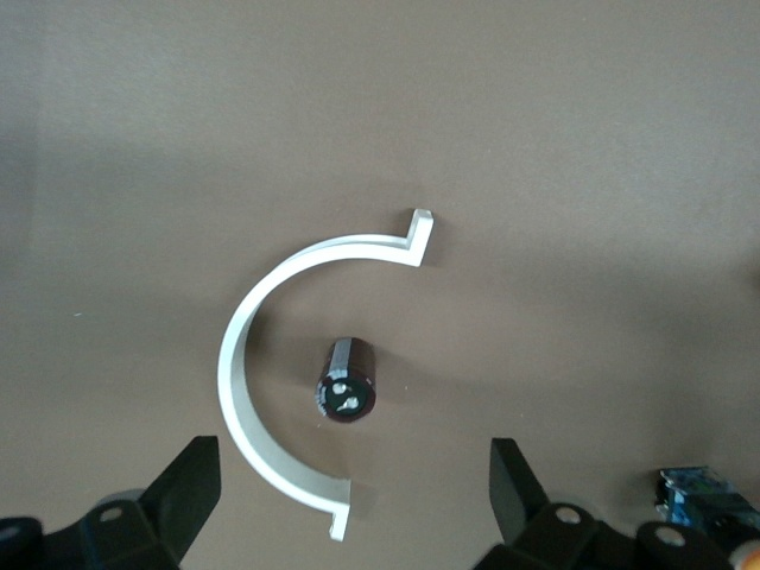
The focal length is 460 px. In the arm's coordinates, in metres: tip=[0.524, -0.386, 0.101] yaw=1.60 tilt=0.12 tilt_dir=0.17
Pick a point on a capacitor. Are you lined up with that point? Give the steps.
Capacitor: pixel (346, 381)
Going straight down, the gripper lands at: (360, 394)
Offset right in the image ≈ -0.007 m
Offset up in the image ≈ 0.007 m
Image right, in the arm's axes = (cos(yaw), sin(yaw)) = (cos(1.60), sin(1.60)) = (-0.029, 1.000)
Image up, in the arm's axes = (-sin(yaw), cos(yaw)) = (-1.000, -0.029)
Move = offset right × image right + offset up × image up = -0.007 × (-0.029, 1.000) + 0.007 × (-1.000, -0.029) = (-0.007, -0.007) m
New position = tip + move = (0.524, -0.386) + (-0.007, -0.007) = (0.517, -0.393) m
Distance to move = √((-0.007)² + (-0.007)²) = 0.010 m
Lined up (within 0.02 m)? 0.010 < 0.02, so yes
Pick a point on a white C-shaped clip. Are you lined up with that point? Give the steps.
White C-shaped clip: pixel (236, 391)
Going straight down, the gripper lands at: (360, 394)
Offset right in the image ≈ -0.069 m
Offset up in the image ≈ -0.010 m
Image right, in the arm's axes = (cos(yaw), sin(yaw)) = (cos(1.60), sin(1.60)) = (-0.029, 1.000)
Image up, in the arm's axes = (-sin(yaw), cos(yaw)) = (-1.000, -0.029)
Move = offset right × image right + offset up × image up = -0.069 × (-0.029, 1.000) + (-0.010) × (-1.000, -0.029) = (0.012, -0.069) m
New position = tip + move = (0.524, -0.386) + (0.012, -0.069) = (0.536, -0.455) m
Distance to move = √(0.012² + (-0.069)²) = 0.070 m
Lined up (within 0.02 m)? 0.070 ≥ 0.02, so no
